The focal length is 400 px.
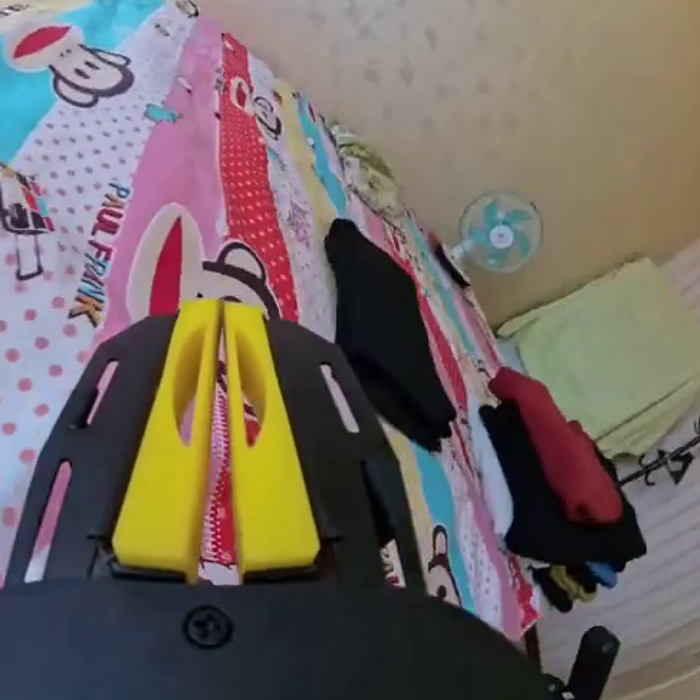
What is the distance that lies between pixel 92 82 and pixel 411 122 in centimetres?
140.5

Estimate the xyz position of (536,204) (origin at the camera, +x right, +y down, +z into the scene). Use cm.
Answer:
(96.4, -67.6, 188.7)

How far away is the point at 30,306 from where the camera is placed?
0.633 feet

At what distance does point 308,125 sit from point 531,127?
41.86 inches

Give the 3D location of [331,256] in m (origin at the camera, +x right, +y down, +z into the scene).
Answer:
(-0.027, -0.151, 0.656)

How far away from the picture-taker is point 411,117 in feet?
4.797

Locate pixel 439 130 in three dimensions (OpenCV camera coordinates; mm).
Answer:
(409, -871, 1524)

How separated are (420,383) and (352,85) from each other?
124.1 centimetres

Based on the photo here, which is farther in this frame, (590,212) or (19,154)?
(590,212)

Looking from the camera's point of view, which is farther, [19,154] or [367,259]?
[367,259]

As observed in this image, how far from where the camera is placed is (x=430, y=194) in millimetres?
1761

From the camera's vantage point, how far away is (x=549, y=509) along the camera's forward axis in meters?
0.698

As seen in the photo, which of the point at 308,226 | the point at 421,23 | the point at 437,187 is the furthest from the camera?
the point at 437,187

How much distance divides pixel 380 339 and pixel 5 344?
44.5cm

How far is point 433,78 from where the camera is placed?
1.349 m

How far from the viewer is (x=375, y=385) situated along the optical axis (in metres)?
0.512

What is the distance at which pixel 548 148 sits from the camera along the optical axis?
5.435 ft

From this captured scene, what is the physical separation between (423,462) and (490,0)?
157.9 cm

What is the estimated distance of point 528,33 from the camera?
124.7 cm

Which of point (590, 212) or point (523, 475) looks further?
point (590, 212)

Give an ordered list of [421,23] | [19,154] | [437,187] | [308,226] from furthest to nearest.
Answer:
1. [437,187]
2. [421,23]
3. [308,226]
4. [19,154]

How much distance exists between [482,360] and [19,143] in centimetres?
128.2

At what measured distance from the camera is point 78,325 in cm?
21.8
